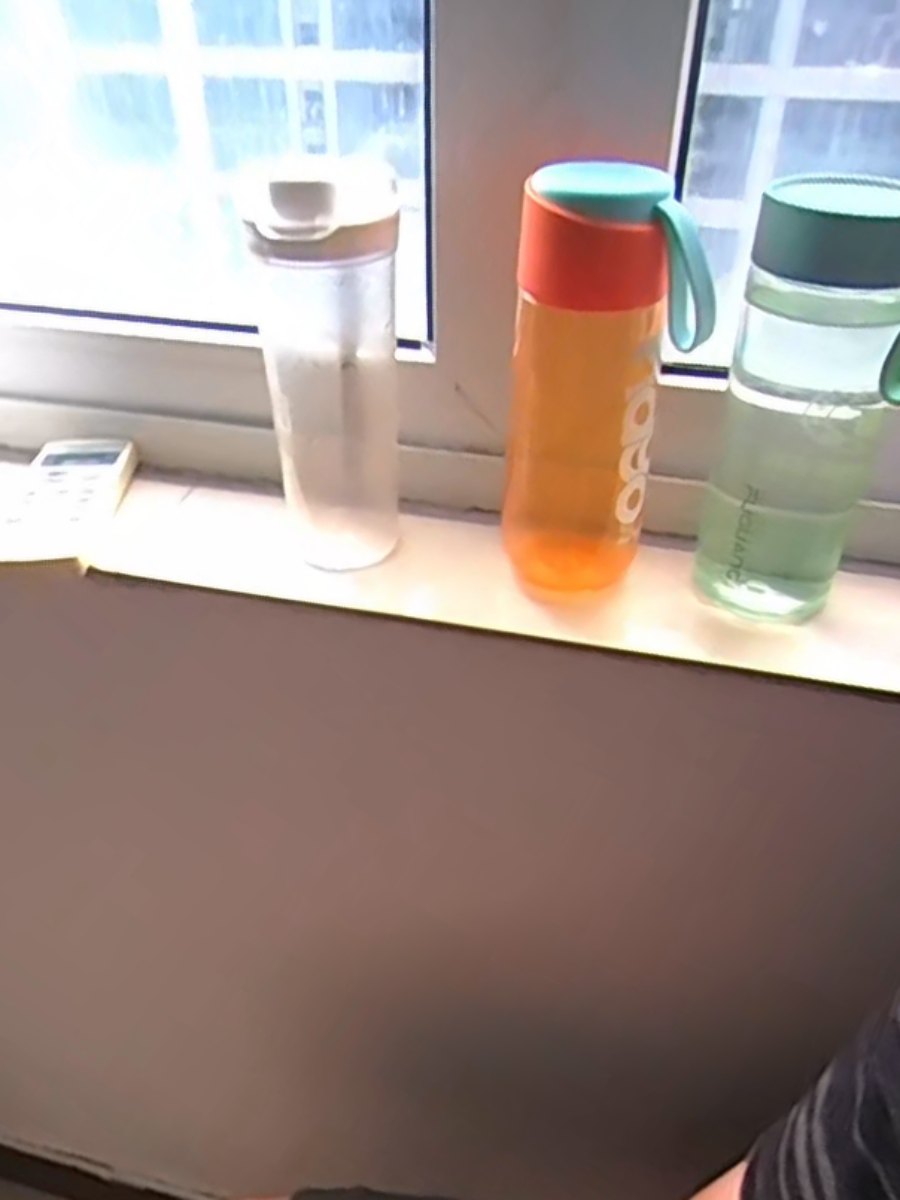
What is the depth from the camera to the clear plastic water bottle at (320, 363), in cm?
44.7
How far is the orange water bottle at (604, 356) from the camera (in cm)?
42.2
